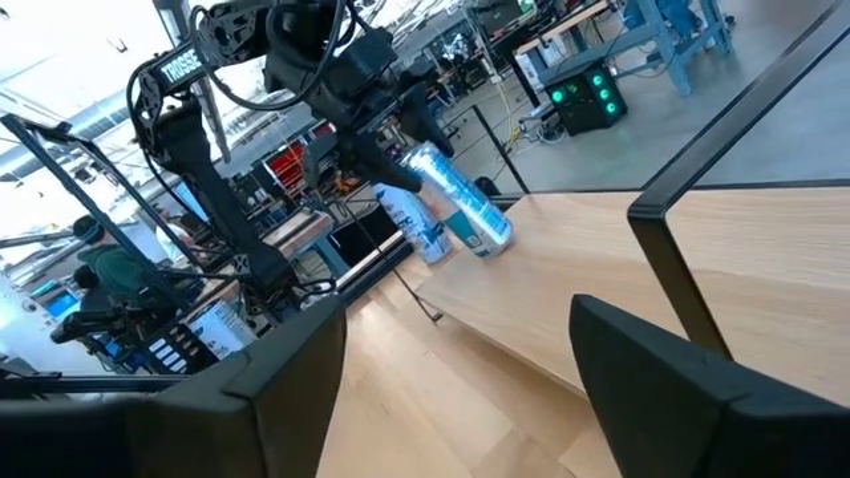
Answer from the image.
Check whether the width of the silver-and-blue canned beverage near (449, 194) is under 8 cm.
yep
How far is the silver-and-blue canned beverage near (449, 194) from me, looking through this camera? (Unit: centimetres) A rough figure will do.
The silver-and-blue canned beverage near (449, 194) appears at a camera distance of 44 cm.
